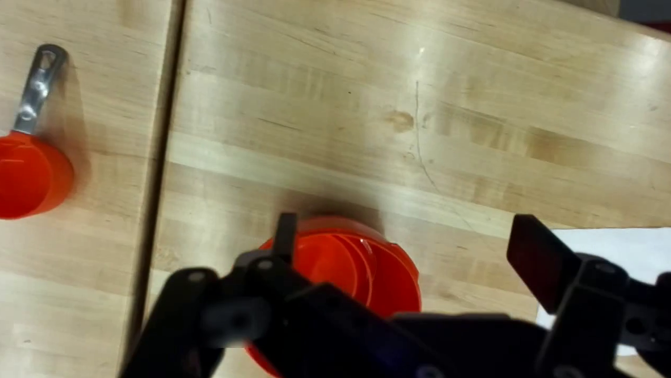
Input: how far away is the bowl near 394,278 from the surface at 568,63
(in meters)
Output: 0.229 m
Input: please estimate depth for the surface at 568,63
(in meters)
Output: 0.322 m
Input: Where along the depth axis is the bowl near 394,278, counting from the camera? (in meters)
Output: 0.298 m
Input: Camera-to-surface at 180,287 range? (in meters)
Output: 0.102 m
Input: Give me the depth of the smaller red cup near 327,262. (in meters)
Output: 0.333 m
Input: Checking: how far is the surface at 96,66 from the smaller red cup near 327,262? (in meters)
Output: 0.242 m
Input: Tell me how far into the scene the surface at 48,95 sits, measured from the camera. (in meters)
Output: 0.297 m
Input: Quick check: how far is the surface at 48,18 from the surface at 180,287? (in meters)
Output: 0.301 m
